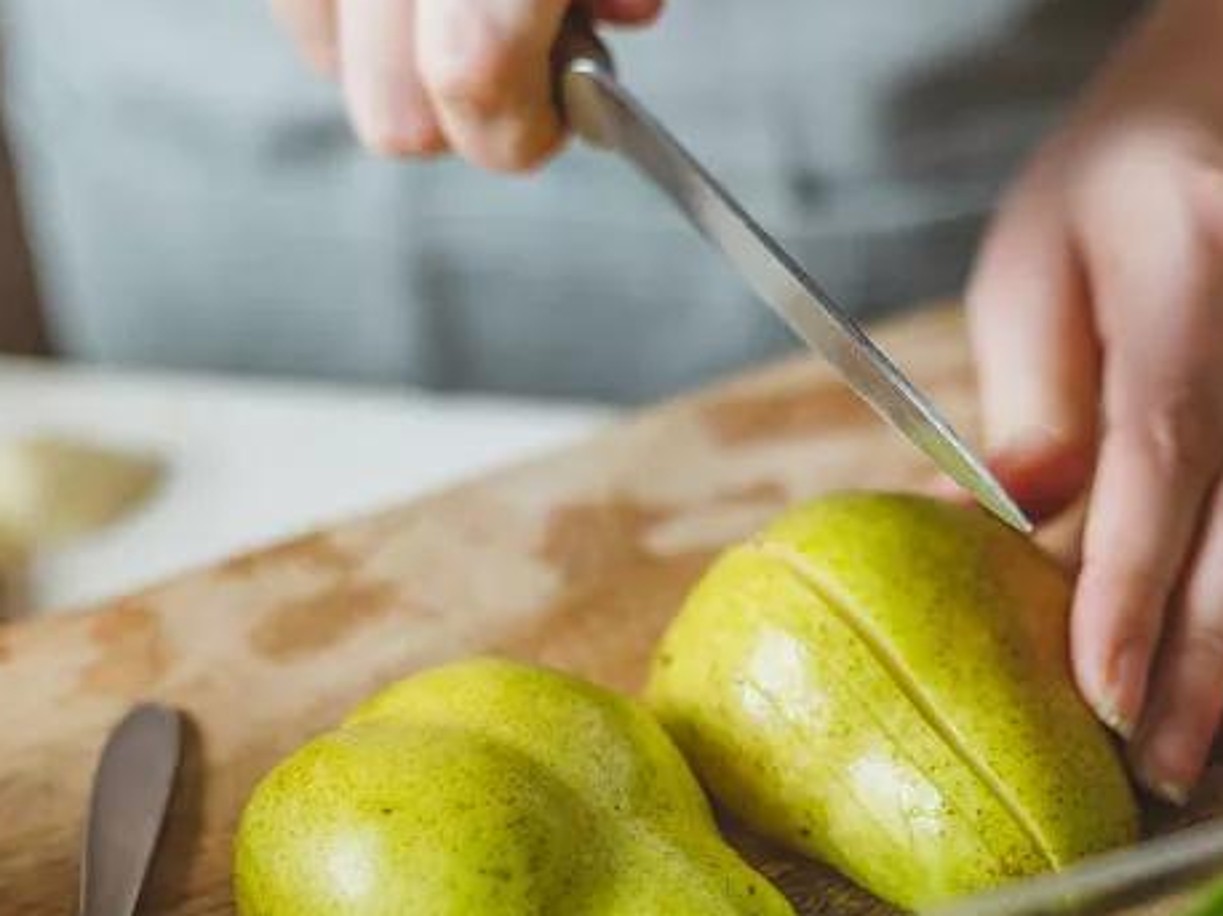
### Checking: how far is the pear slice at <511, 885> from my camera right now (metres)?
Roughly 0.595 m.

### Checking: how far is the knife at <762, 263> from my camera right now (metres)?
Roughly 0.634 m.

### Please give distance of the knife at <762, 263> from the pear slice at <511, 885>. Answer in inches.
Roughly 4.7 in.

